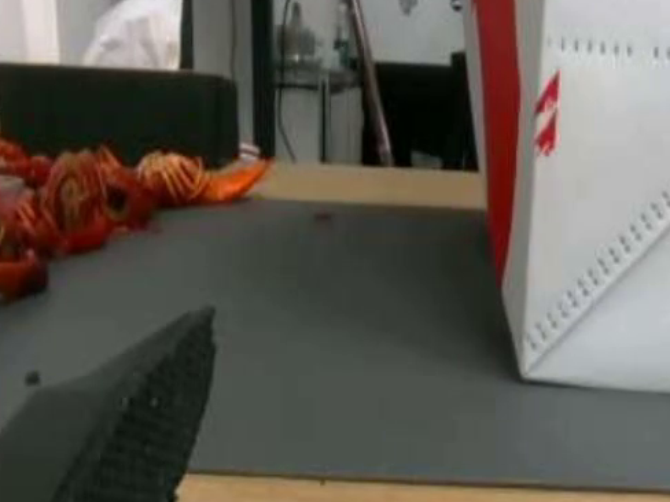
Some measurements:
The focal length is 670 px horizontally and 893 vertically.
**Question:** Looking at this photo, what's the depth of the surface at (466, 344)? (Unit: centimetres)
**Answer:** Somewhere near 28.3 cm.

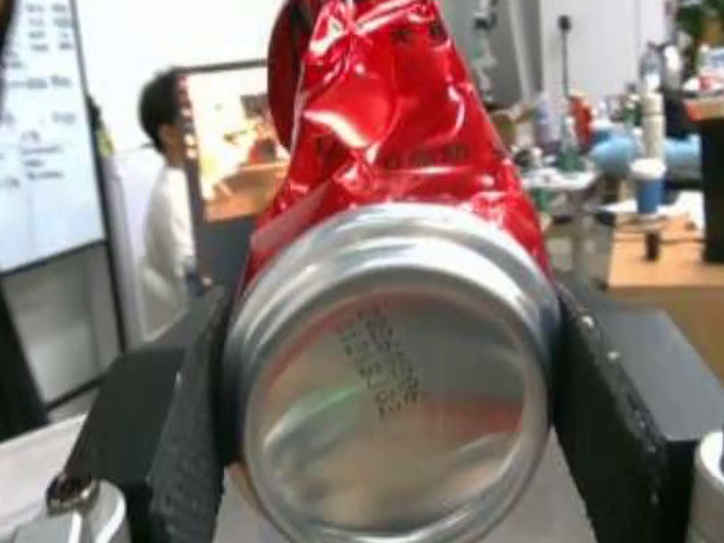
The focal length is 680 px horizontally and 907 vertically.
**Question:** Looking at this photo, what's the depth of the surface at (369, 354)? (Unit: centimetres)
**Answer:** Somewhere near 9.8 cm.

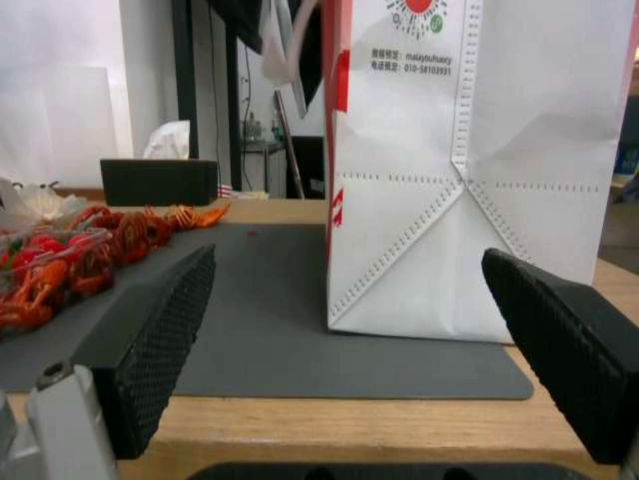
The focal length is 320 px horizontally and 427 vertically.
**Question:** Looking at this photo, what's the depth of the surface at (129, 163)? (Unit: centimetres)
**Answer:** Somewhere near 70.9 cm.

